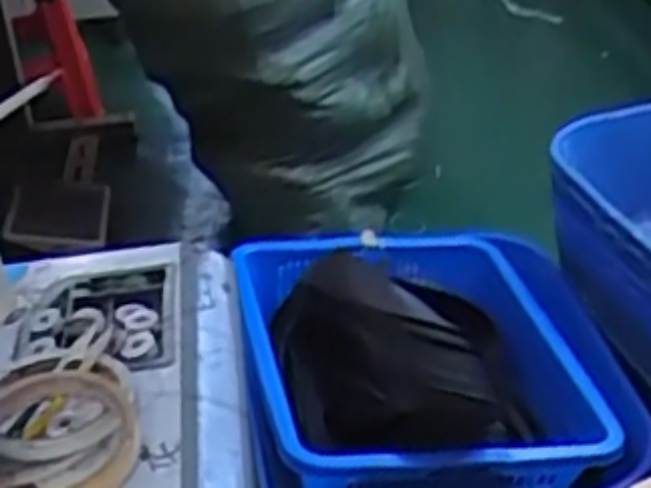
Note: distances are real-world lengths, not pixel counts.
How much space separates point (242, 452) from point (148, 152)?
77.29 inches

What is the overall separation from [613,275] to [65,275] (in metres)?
0.997

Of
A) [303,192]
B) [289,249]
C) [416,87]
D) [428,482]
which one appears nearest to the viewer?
[428,482]

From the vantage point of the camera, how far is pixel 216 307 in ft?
2.529

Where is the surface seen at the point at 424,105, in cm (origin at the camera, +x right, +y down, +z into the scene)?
(20.0, -28.1, 235.3)

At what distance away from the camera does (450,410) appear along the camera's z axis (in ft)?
4.642

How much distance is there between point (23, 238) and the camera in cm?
208.4

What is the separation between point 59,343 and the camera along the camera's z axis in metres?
0.724

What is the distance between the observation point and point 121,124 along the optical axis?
2592mm

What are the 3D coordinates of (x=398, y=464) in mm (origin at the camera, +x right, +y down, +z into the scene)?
(81, 247, 1300)

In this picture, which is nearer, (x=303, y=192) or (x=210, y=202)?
(x=303, y=192)

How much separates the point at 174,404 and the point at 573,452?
779 mm

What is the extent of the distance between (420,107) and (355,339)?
948mm

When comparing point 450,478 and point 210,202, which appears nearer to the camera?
point 450,478

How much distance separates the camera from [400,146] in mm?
2237

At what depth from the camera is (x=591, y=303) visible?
5.306 ft

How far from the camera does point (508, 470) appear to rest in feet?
4.359

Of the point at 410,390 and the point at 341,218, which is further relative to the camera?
the point at 341,218

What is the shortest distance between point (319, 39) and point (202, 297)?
1215 millimetres

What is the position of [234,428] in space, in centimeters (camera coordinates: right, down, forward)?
(-5.4, 10.9, 68.1)

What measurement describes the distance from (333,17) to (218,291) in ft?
3.947

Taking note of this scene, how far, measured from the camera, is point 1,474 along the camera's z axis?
621 millimetres

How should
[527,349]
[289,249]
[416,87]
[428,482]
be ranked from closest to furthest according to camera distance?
[428,482]
[527,349]
[289,249]
[416,87]
